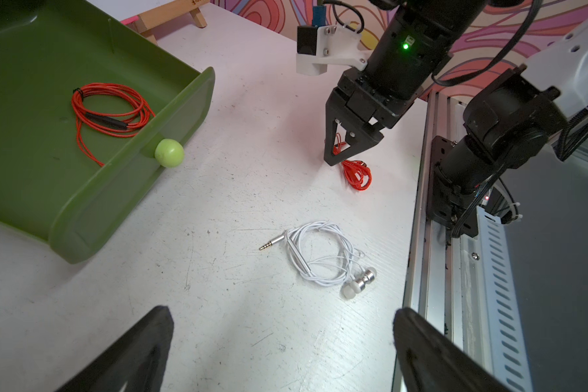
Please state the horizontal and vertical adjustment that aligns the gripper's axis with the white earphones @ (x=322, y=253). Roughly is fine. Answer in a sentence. To line the gripper up with the white earphones @ (x=322, y=253) in its own frame, it should move 4 cm right and 8 cm down.
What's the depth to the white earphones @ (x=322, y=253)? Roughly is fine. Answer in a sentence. The camera's distance to the white earphones @ (x=322, y=253) comes out to 25 cm.
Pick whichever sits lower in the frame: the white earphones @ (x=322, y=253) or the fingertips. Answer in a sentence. In the frame, the fingertips appear lower than the white earphones @ (x=322, y=253).
